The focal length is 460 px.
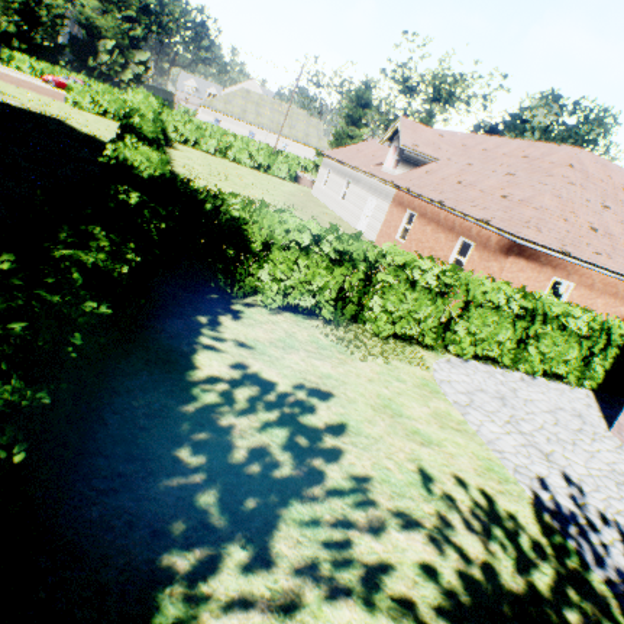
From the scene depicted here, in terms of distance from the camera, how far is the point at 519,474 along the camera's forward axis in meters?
8.40

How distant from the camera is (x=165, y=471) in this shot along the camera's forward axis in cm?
538

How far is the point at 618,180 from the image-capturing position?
2099 cm

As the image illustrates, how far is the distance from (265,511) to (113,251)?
3.32 metres

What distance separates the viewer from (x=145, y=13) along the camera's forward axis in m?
73.4

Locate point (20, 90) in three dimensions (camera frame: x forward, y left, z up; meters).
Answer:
(32.45, 21.85, 16.66)

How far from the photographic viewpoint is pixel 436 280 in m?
11.8

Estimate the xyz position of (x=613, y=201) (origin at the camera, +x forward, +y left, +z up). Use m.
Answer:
(19.74, -12.72, 4.76)

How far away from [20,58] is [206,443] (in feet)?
185

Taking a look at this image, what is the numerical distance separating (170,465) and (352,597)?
2360 millimetres

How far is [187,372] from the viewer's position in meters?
7.31

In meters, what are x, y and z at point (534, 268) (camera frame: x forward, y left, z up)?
(16.63, -7.86, 1.62)

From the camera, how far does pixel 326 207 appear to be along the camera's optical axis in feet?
110

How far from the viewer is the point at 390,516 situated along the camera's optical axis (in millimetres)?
6176

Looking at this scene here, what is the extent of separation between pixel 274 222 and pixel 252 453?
5.40 metres

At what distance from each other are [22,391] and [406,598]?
4.38m

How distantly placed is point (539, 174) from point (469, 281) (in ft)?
35.4

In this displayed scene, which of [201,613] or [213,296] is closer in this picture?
[201,613]

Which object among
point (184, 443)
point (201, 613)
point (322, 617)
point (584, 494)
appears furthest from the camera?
point (584, 494)

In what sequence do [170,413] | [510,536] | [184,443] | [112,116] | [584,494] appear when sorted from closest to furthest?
1. [184,443]
2. [170,413]
3. [510,536]
4. [584,494]
5. [112,116]

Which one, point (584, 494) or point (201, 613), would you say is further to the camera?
point (584, 494)

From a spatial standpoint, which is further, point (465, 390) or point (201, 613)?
point (465, 390)

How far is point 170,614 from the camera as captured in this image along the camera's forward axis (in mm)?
4049
